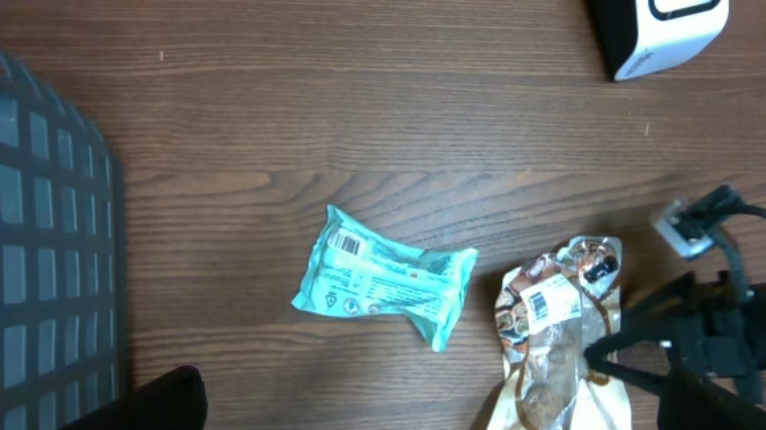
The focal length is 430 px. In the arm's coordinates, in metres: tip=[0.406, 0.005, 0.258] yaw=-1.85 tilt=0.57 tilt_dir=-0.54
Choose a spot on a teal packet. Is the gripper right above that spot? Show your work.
Teal packet: at (373, 277)
Spot straight below the gripper: (374, 313)
Gap right in the image: about -0.002 m
Gap up in the image: about 0.028 m
Image right, in the arm's axes = (cos(yaw), sin(yaw)) = (cos(-1.85), sin(-1.85)) = (-0.276, -0.961)
Image up, in the arm's axes = (-sin(yaw), cos(yaw)) = (0.961, -0.276)
Move = gap right * image right + gap up * image up = -0.002 * (-0.276, -0.961) + 0.028 * (0.961, -0.276) = (0.027, -0.006) m
Goal = tip + move = (0.406, 0.005) + (0.027, -0.006) = (0.433, -0.001) m
Distance to move = sqrt(0.027^2 + (-0.006)^2) = 0.028 m
Lined up (within 0.02 m)? 0.028 >= 0.02, so no
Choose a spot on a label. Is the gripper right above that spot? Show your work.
Label: at (551, 297)
Spot straight below the gripper: (374, 313)
Gap right in the image: about 0.138 m
Gap up in the image: about 0.013 m
Image right, in the arm's axes = (cos(yaw), sin(yaw)) = (cos(-1.85), sin(-1.85)) = (-0.276, -0.961)
Image up, in the arm's axes = (-sin(yaw), cos(yaw)) = (0.961, -0.276)
Move = gap right * image right + gap up * image up = 0.138 * (-0.276, -0.961) + 0.013 * (0.961, -0.276) = (-0.026, -0.136) m
Goal = tip + move = (0.406, 0.005) + (-0.026, -0.136) = (0.380, -0.131) m
Distance to move = sqrt((-0.026)^2 + (-0.136)^2) = 0.138 m
Lined up (within 0.02 m)? 0.138 >= 0.02, so no
